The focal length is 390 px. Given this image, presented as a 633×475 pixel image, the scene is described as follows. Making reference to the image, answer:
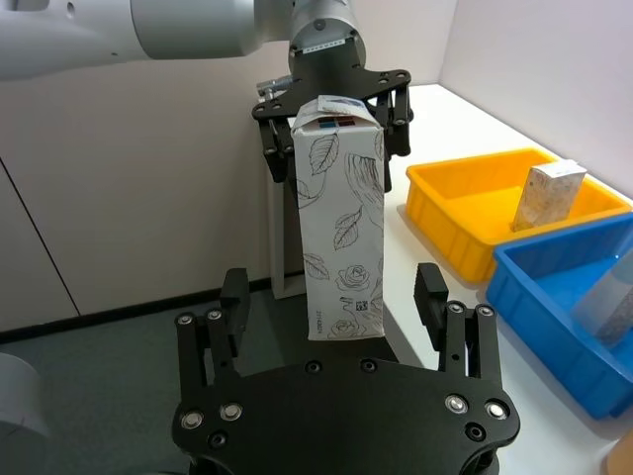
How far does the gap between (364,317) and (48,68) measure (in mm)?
415

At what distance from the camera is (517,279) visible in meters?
0.393

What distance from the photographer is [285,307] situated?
1386mm

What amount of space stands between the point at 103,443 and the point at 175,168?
0.745 meters

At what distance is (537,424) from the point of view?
0.356m

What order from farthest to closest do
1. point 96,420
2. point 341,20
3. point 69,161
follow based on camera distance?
point 96,420, point 69,161, point 341,20

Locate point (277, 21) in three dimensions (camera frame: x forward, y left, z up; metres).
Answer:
(0.367, 0.039, 0.204)

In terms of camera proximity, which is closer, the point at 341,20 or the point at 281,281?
the point at 341,20

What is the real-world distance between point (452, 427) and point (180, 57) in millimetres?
405

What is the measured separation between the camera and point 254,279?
138.7 cm

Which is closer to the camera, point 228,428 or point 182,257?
point 228,428

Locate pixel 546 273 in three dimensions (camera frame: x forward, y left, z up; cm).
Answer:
(49.8, -29.4, -4.9)

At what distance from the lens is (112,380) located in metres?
1.140

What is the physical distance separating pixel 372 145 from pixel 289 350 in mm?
1177

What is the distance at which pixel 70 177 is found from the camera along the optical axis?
95.8 centimetres

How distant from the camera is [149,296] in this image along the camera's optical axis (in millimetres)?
1298

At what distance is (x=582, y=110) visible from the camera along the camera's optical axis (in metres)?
0.661

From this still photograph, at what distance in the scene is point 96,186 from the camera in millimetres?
992

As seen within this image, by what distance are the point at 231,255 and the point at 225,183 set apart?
0.285 metres

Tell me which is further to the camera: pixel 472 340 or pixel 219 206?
pixel 219 206

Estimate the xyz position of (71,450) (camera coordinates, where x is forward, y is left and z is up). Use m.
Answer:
(0.996, 0.639, -0.556)

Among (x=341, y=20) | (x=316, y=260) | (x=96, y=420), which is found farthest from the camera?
(x=96, y=420)

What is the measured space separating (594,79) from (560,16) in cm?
12.9
